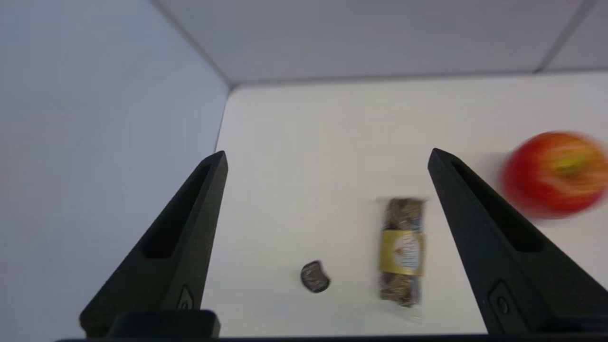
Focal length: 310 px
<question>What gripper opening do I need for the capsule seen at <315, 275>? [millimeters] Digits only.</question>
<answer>30</answer>
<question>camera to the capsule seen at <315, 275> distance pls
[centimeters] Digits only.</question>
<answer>35.6</answer>
